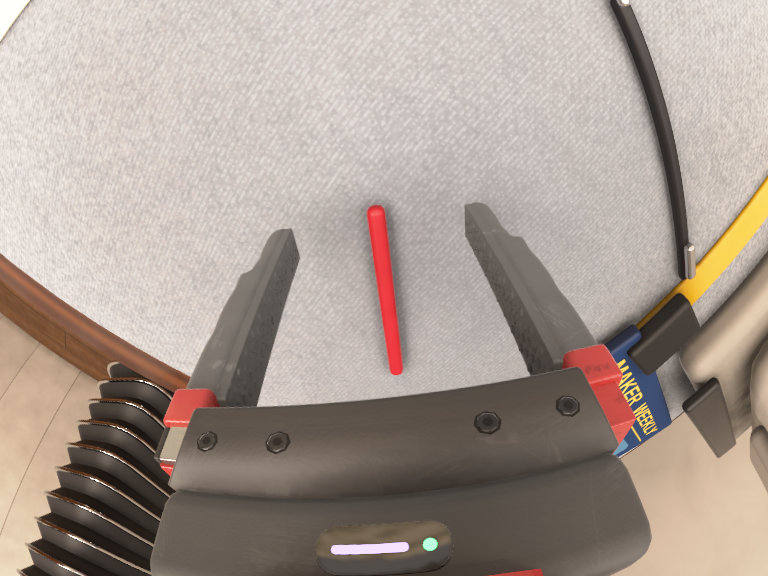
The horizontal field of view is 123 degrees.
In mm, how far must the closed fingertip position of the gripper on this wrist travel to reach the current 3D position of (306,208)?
49

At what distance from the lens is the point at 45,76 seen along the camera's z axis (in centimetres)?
12.0

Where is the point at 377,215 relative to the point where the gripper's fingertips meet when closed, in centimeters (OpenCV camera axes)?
(-0.1, -1.1, 1.7)

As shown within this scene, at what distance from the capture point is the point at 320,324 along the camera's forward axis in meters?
0.237

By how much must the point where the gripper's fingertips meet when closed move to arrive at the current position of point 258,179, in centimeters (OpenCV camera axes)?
(-6.5, -3.1, 1.2)

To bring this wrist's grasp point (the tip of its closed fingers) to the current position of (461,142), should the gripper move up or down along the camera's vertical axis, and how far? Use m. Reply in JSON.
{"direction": "up", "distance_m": 0.048}

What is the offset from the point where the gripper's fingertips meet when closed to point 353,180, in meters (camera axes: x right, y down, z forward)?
(-0.014, -0.030, 0.016)

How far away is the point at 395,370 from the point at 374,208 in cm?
12.2

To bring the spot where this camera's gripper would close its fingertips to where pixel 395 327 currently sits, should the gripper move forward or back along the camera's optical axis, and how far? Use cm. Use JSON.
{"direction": "forward", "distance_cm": 6.2}

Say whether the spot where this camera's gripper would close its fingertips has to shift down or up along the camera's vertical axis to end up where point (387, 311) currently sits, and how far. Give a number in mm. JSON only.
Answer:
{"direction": "down", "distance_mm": 41}

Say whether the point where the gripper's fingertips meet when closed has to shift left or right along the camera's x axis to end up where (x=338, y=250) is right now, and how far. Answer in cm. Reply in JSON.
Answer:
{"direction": "left", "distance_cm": 2.4}

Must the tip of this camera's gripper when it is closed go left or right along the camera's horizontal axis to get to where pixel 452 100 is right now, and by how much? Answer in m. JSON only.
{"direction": "right", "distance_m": 0.036}

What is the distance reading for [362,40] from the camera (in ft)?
0.460

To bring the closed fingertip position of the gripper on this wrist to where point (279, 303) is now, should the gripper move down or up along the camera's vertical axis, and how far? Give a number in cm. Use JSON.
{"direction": "down", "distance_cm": 3.3}

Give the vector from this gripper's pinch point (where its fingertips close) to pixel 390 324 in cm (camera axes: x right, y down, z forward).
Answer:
(0.6, 5.0, 6.0)

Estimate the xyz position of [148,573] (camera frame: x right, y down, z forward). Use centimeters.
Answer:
(-45.7, 55.4, 42.5)

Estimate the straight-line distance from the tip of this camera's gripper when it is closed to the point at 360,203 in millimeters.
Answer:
32

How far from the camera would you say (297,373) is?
264 millimetres
